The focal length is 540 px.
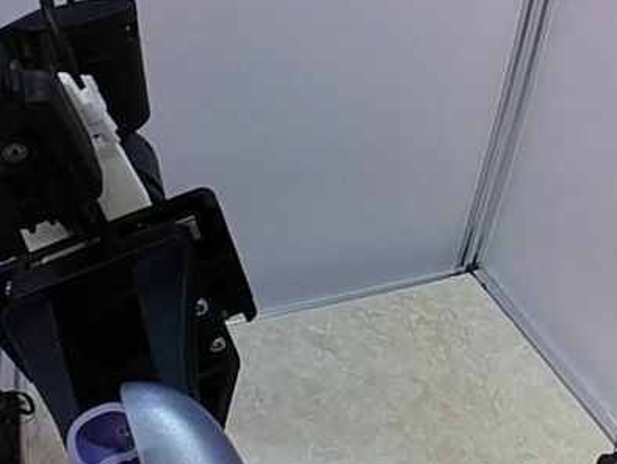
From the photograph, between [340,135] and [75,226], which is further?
[340,135]

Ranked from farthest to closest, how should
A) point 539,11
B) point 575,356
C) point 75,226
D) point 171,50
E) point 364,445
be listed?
1. point 575,356
2. point 539,11
3. point 364,445
4. point 171,50
5. point 75,226

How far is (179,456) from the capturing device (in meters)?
0.103

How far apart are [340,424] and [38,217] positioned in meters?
0.540

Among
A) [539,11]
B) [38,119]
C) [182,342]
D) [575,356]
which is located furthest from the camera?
[575,356]

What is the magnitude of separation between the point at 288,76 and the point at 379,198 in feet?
0.812

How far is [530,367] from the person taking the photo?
70.0cm

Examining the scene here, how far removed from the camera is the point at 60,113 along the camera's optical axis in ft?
0.413

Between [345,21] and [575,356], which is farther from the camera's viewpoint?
[575,356]

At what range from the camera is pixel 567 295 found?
27.79 inches

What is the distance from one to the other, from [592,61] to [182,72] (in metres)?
0.507

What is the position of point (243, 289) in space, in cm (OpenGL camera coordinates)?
(-2.6, -2.3, -21.5)

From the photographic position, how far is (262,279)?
0.792 meters

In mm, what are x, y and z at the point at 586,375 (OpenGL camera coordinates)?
(396, -211, -679)

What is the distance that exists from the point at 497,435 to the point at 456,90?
18.43 inches

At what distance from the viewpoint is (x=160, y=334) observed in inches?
6.14

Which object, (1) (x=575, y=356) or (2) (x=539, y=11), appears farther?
(1) (x=575, y=356)

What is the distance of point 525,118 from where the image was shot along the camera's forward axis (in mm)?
738

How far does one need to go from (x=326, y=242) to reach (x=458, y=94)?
0.288 metres

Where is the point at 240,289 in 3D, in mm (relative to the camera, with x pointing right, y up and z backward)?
(-28, -23, -214)

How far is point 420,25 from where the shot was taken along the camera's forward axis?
2.085ft

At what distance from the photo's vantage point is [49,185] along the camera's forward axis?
0.143 m

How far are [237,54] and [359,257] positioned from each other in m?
0.388
